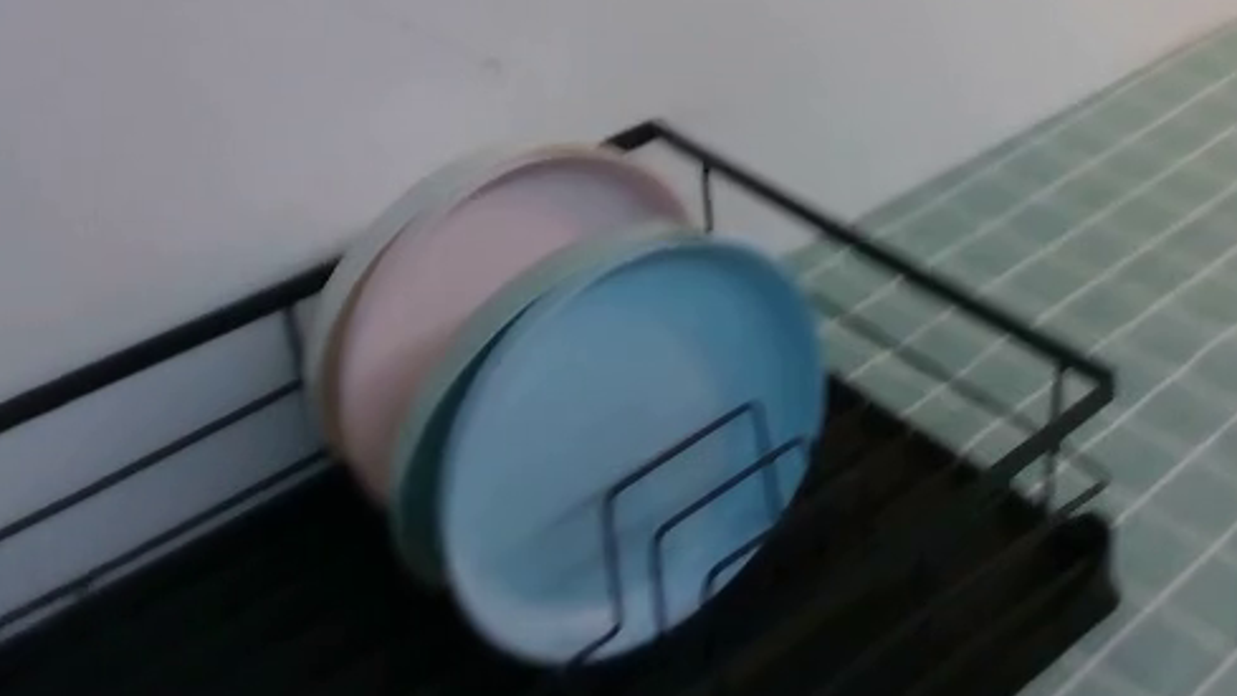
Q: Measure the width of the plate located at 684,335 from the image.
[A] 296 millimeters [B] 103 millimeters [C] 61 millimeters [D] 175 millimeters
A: D
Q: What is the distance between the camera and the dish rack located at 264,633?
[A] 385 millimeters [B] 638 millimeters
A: B
